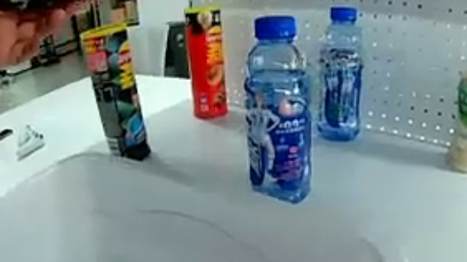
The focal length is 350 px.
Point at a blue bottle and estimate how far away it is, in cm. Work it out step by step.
Pixel: (275, 80)
Edges: (245, 109), (310, 109)
Size in pixels = 310 - 245 = 65 px
Real size: about 6.5 cm
Distance = focal length * real size / size in pixels = 350 * 6.5 / 65 = 35.0 cm
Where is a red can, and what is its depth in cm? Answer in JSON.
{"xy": [202, 20], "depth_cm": 57.0}
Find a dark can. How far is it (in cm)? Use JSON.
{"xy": [106, 45], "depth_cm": 41.7}
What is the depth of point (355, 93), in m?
0.509
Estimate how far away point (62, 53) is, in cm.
618.4
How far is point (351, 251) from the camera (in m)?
0.258
